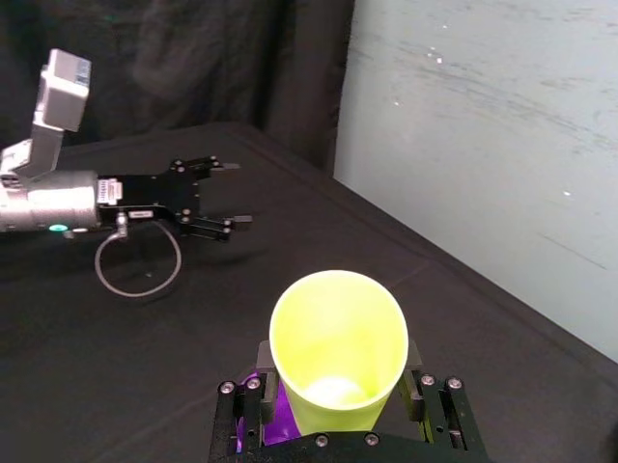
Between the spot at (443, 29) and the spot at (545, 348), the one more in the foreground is the spot at (545, 348).
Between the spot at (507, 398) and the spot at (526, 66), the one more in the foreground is the spot at (507, 398).
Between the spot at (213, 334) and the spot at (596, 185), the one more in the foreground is the spot at (213, 334).
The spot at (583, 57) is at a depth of twenty-two inches.
